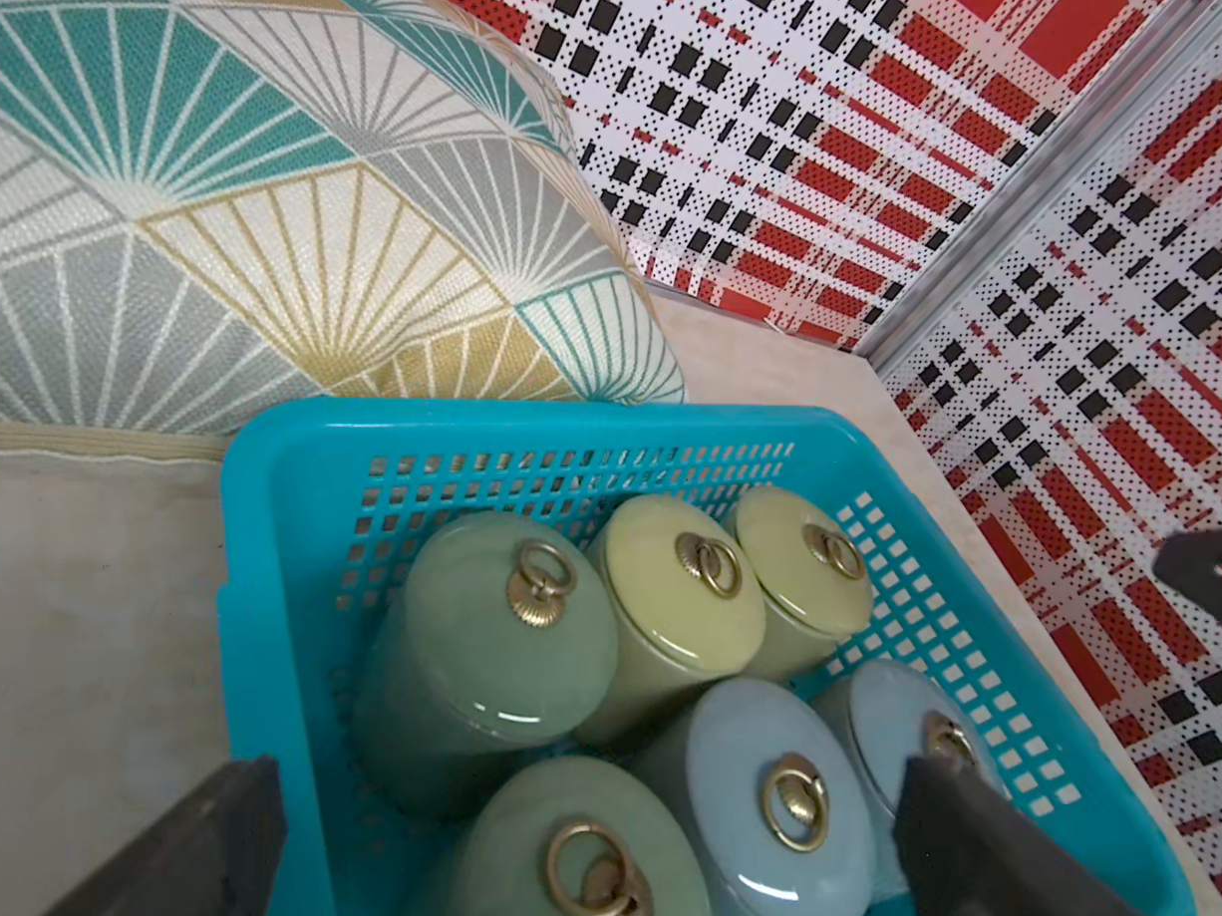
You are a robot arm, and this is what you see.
Looking at the green canister at (492, 656), how wide is it? -> The green canister at (492, 656) is approximately 64mm in width.
How far away from the viewer does the green canister at (492, 656) sit? -> The distance between the camera and the green canister at (492, 656) comes out to 211mm.
If you measured the green canister at (492, 656) with a tape, what would you get along its longest side? -> The span of the green canister at (492, 656) along its longest direction is 110mm.
